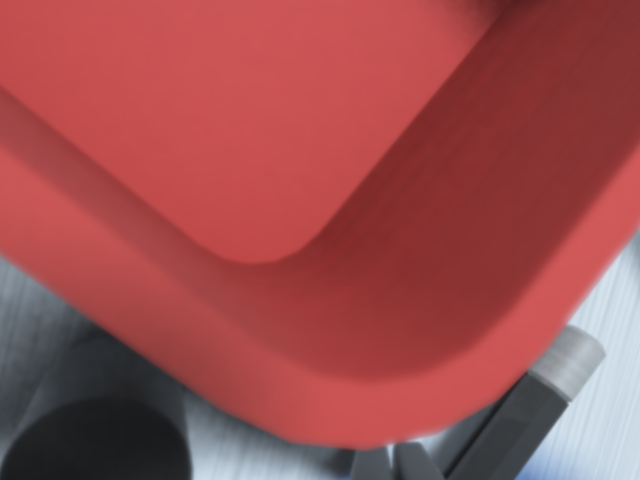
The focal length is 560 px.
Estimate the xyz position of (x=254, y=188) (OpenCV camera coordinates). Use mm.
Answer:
(-11, -9, 95)

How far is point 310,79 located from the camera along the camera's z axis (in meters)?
0.10

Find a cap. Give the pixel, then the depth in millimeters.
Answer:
(101, 430), 70 millimeters

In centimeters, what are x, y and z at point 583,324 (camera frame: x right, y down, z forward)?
(5.9, 1.9, 12.3)

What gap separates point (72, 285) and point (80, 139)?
0.06 m

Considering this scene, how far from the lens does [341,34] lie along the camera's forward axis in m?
0.10

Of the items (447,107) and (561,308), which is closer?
(561,308)

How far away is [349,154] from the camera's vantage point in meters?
0.10

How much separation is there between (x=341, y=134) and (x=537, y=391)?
65 mm

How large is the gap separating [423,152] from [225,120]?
33 millimetres

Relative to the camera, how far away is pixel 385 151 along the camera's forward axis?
101 mm

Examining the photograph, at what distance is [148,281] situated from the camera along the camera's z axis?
37 mm

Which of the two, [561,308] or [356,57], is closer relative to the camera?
[561,308]

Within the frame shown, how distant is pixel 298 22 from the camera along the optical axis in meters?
0.09

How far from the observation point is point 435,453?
116 mm

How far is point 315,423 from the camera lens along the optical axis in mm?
42

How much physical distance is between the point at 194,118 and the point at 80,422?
48mm
